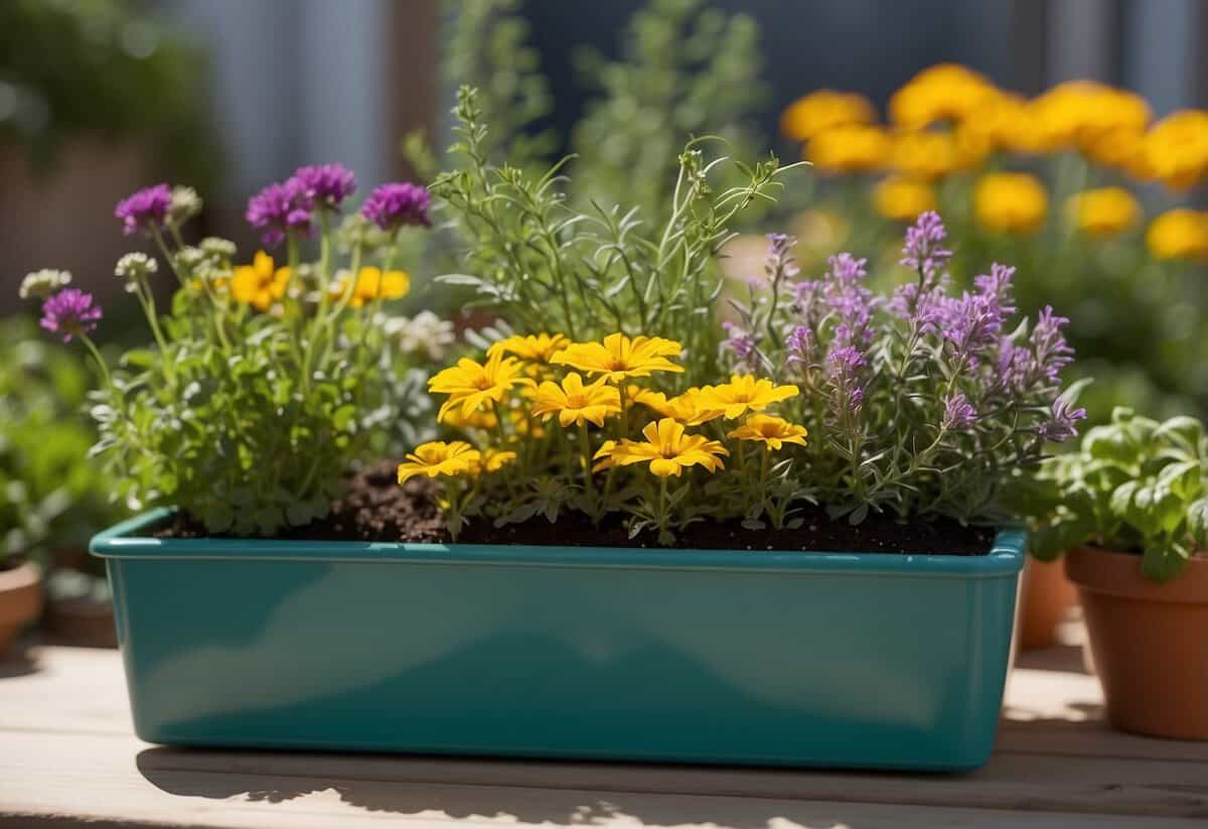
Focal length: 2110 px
the rectangular plastic planter at pixel [563, 649] distance to camera:
1.37 meters
range to the planter rim at pixel [552, 558]:
1.35 meters
estimated depth of the yellow flower cluster at pixel [598, 406]:
1.32 meters
the spot at pixel [1192, 697] distance from lens:
1.43 meters
the spot at pixel [180, 589] depth from viewpoint:
1.40 meters
